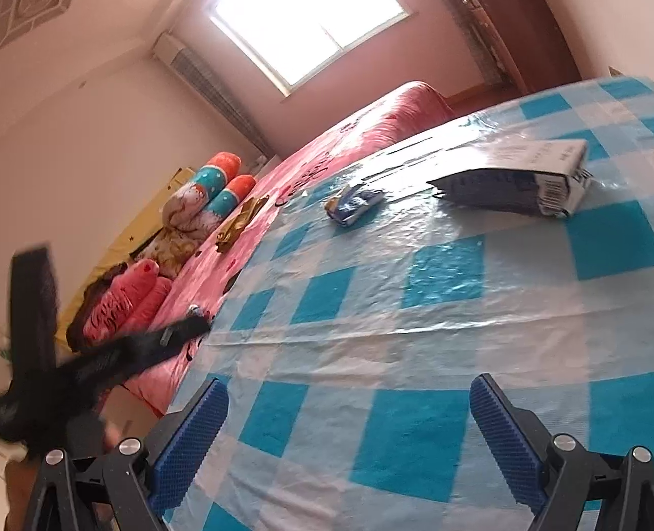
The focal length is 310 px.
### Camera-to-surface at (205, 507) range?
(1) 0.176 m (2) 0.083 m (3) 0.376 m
(1)

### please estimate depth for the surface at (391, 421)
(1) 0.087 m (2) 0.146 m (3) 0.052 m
(2)

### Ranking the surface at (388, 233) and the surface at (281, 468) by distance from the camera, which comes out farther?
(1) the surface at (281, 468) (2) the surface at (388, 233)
(2)

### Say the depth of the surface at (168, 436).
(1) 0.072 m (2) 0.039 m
(1)

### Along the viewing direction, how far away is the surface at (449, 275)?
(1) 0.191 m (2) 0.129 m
(1)

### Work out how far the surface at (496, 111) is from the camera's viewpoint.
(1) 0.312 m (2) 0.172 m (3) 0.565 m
(1)

